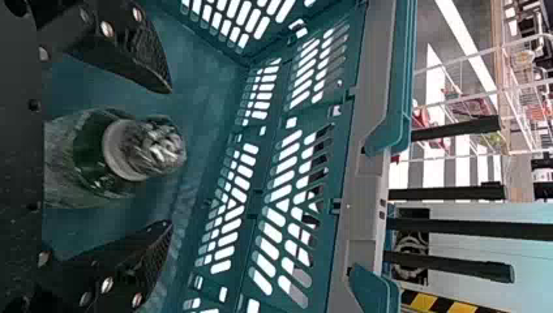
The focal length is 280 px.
- Compute the depth of the spot at pixel (x=166, y=110) in camera coordinates. Roughly is fine. Spell it out.
- thirty-four centimetres
- What's the spatial distance between the spot at pixel (x=301, y=286) and the spot at pixel (x=90, y=217)? Roughly is fine. Spell it out.
- twenty-two centimetres
- Let me check the distance from the spot at pixel (x=183, y=274) to the spot at pixel (x=331, y=118). Roughly is fine. Spell it out.
- twenty-five centimetres
- Tell me if the spot at pixel (x=301, y=286) is beyond 43 centimetres from the camera. Write 1 for yes and 0 for no.
- 0
- Compute the depth of the spot at pixel (x=183, y=274) in camera coordinates. Roughly is fine. Spell it out.
- thirty-two centimetres
- How far into the scene is the spot at pixel (x=90, y=217), counting from the camera? Roughly is fine. Spell it out.
- twenty-eight centimetres
- Give the depth of the spot at pixel (x=354, y=43) relative to the camera. Roughly is fine. Spell it out.
- twenty-five centimetres
